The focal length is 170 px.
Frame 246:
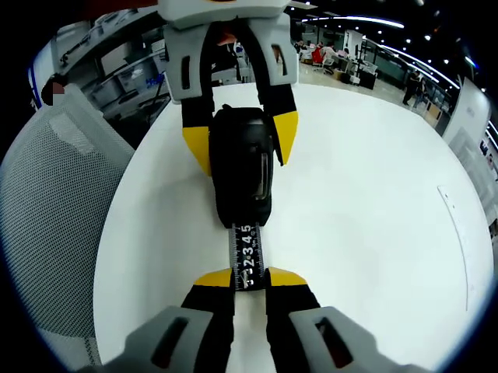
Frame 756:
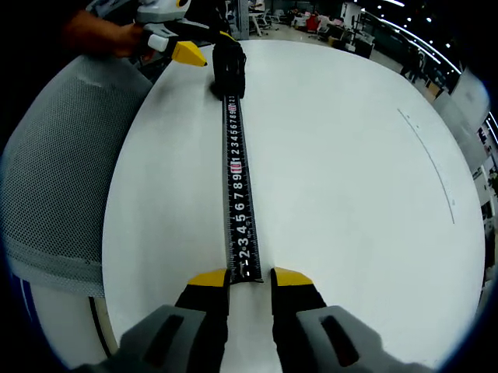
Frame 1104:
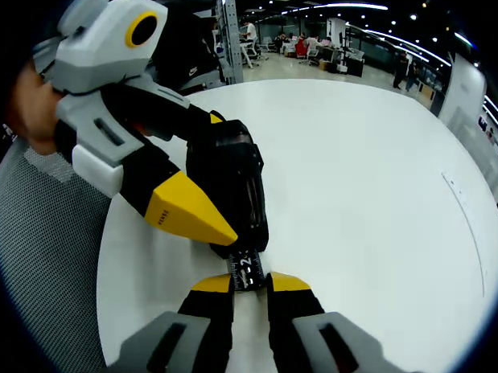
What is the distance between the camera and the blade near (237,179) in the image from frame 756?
Around 6.1 in.
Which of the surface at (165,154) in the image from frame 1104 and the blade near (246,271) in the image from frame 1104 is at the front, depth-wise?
The surface at (165,154) in the image from frame 1104.
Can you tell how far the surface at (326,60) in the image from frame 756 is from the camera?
Around 12.9 in.
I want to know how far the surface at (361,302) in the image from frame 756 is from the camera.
Around 4.3 in.
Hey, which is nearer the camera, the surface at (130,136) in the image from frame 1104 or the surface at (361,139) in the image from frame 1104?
The surface at (130,136) in the image from frame 1104.
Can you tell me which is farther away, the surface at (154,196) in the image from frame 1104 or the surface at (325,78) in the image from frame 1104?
The surface at (325,78) in the image from frame 1104.
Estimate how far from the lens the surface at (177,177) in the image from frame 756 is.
Around 6.6 in.
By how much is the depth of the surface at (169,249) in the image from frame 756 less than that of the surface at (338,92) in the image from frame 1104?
9.1 in.
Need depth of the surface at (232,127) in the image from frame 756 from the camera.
Around 7.3 in.
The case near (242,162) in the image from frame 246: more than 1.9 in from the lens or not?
Yes.
